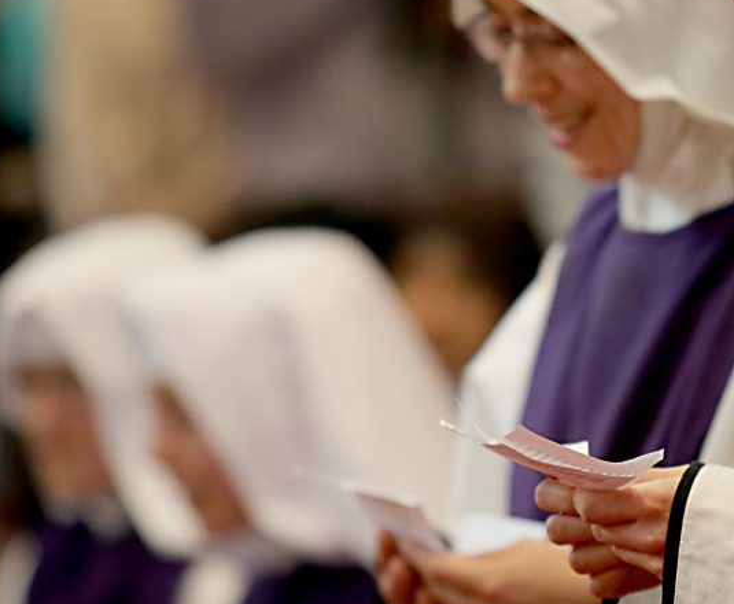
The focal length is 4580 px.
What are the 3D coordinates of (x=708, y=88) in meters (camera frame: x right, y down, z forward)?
(0.42, -0.26, 5.67)

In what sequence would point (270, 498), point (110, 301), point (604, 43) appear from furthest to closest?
1. point (110, 301)
2. point (270, 498)
3. point (604, 43)

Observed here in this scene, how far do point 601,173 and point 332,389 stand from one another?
105 inches

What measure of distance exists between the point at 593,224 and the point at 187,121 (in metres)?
8.12

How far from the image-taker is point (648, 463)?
4323 mm

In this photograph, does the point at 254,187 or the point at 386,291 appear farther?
the point at 254,187

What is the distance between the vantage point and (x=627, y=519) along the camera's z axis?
4.51 meters

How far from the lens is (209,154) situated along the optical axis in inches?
565

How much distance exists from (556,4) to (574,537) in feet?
4.08

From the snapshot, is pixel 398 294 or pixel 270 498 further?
pixel 398 294

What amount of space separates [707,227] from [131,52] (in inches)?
350

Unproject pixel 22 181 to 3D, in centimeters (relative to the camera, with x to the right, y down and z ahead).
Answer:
(-118, -41, 1575)

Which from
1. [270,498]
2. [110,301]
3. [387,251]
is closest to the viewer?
[270,498]

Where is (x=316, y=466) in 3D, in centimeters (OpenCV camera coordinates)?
(-10, 31, 868)

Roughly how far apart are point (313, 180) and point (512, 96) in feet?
24.9

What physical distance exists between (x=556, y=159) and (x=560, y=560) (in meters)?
6.68

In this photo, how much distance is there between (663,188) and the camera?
5.93 meters

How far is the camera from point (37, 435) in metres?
10.3

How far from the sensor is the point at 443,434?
29.1 feet

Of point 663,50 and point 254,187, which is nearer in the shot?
point 663,50

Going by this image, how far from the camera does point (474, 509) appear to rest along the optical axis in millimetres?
6811

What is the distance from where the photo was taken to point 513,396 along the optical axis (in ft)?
22.1

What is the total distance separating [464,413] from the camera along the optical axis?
481cm
